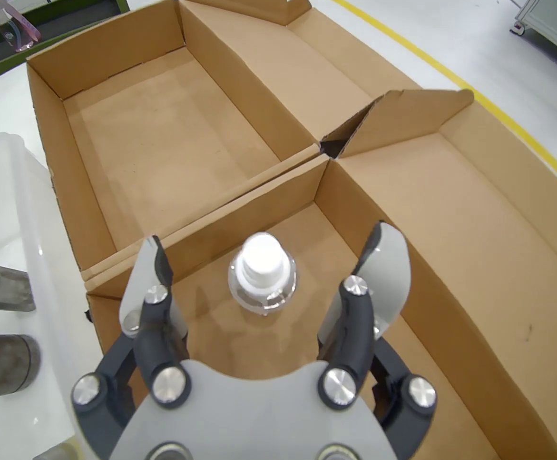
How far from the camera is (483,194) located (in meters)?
0.25

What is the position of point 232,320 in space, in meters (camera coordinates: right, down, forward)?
(-0.042, 0.081, 0.202)

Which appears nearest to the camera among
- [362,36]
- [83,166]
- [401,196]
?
[401,196]

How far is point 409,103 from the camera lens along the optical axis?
7.65 inches

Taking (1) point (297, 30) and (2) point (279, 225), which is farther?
(1) point (297, 30)

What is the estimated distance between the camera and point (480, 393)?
0.536 ft

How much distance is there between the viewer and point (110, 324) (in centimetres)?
15.2

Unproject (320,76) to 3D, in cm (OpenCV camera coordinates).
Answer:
(5.4, -19.9, 28.9)

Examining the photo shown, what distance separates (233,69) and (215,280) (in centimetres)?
23.5

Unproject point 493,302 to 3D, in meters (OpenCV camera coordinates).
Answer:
(0.153, 0.052, 0.158)

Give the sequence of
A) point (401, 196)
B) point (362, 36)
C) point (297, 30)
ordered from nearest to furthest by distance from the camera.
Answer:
point (401, 196) < point (297, 30) < point (362, 36)

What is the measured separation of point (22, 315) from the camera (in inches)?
7.66

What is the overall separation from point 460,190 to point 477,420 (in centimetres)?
20.7

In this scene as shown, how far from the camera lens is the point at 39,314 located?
0.362ft

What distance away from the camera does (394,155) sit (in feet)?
0.71

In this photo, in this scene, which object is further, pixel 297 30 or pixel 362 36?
pixel 362 36

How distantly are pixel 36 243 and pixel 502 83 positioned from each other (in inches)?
80.30

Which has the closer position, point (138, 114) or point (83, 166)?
point (83, 166)

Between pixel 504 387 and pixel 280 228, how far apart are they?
20.7cm

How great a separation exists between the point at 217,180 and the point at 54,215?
0.14m

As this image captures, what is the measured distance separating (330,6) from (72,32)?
1.59 meters

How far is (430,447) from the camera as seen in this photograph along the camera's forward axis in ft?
0.56

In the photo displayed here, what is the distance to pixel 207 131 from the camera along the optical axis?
274 mm
